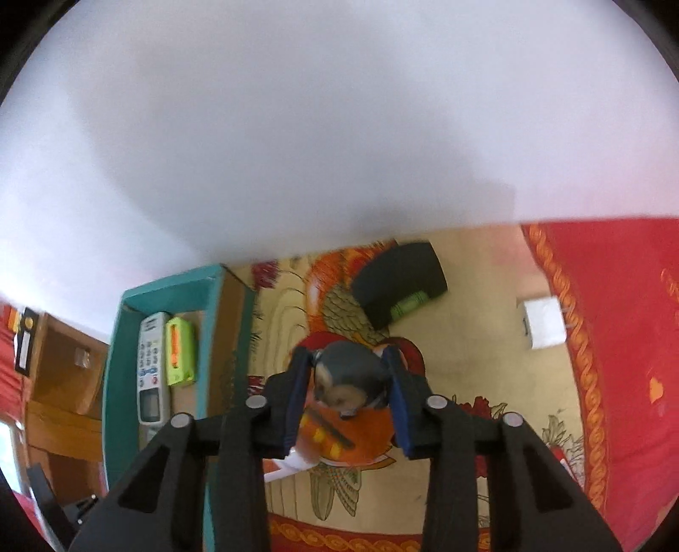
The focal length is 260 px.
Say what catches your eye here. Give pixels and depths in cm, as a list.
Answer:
- plain white wall (297,128): 13.1 cm
- green label (410,304): 18.4 cm
- white charger plug (543,323): 13.8 cm

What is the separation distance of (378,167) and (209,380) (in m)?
0.183

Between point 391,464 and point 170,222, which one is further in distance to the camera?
point 170,222

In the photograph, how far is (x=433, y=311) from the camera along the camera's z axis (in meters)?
0.185

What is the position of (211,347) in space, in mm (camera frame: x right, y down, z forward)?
(-94, 44, 163)

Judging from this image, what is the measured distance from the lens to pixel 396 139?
0.454ft

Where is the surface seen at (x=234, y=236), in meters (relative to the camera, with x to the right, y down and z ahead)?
(-0.099, -0.044, 0.216)

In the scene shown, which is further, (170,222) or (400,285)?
(170,222)

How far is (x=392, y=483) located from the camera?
0.136m

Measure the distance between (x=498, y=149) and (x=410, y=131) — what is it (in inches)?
2.50

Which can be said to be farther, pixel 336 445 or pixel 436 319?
pixel 436 319

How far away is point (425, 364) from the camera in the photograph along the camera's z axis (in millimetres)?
170

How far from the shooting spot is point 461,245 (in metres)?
0.201

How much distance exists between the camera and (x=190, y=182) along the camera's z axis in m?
0.158

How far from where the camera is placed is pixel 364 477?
0.143 meters

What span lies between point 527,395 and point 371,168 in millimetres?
189

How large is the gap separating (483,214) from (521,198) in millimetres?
38

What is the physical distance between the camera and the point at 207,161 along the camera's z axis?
144 mm
